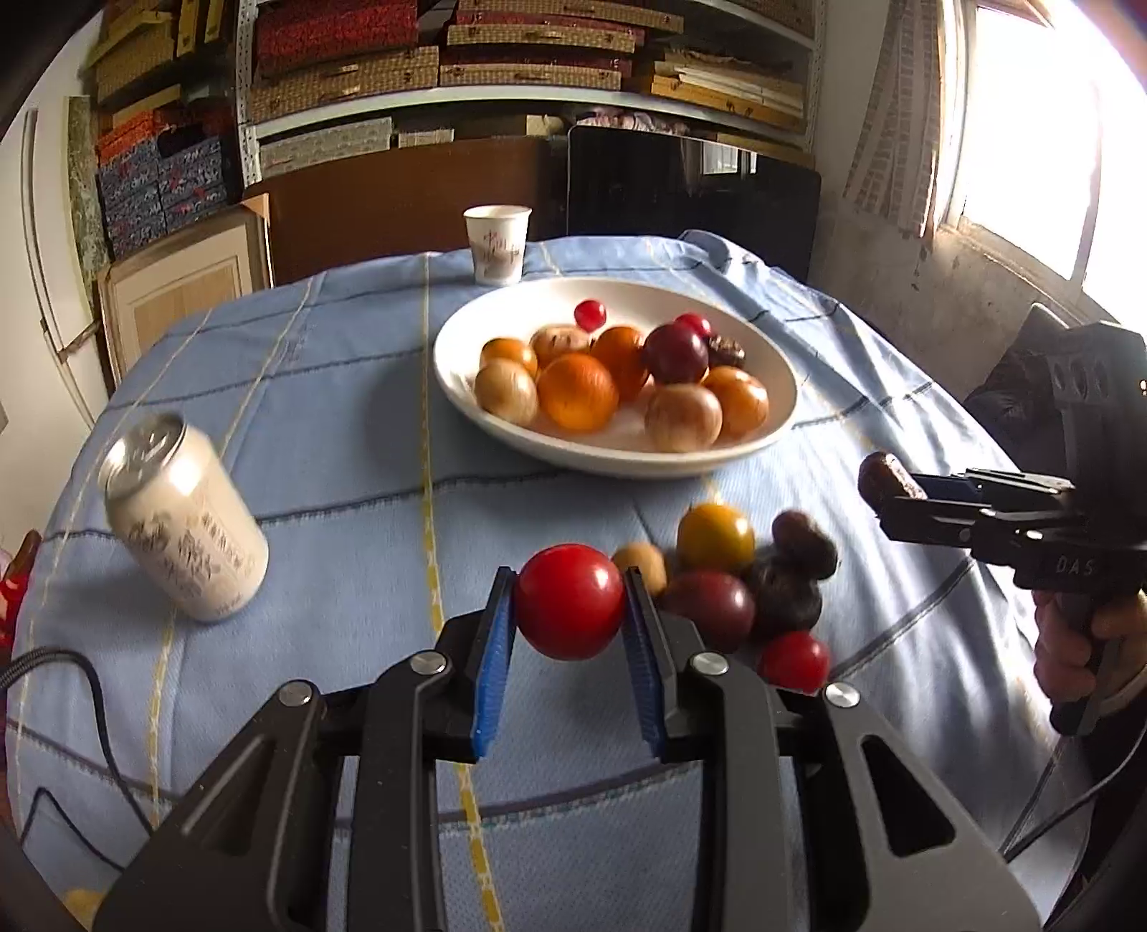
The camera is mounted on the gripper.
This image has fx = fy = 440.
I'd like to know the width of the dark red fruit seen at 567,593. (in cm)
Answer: Approximately 2.7 centimeters.
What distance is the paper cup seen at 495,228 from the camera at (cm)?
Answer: Approximately 40.3 centimeters.
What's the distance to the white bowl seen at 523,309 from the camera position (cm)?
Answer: Approximately 35.4 centimeters.
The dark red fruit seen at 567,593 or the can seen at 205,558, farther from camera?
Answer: The can.
